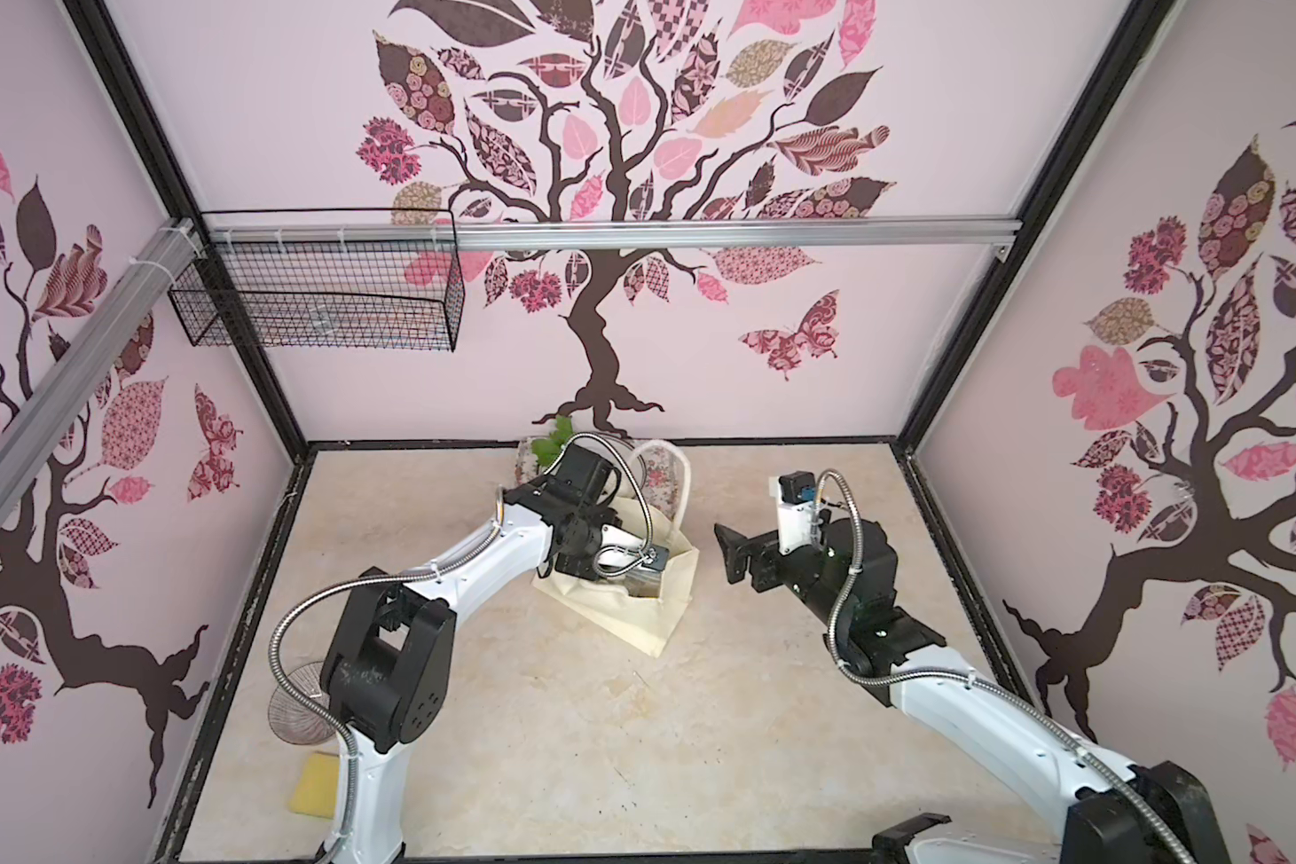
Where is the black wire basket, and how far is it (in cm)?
(255, 288), 97.7 cm
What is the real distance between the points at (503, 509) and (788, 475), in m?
0.318
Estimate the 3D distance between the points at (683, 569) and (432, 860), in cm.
49.3
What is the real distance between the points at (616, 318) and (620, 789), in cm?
72.8
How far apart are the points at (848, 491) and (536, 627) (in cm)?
55.4
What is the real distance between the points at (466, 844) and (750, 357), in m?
0.889
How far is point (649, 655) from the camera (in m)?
0.950
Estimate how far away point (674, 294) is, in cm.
105.4
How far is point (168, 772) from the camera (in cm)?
86.0
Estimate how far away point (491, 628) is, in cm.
98.9
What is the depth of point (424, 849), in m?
0.795
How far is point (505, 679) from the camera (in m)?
0.939
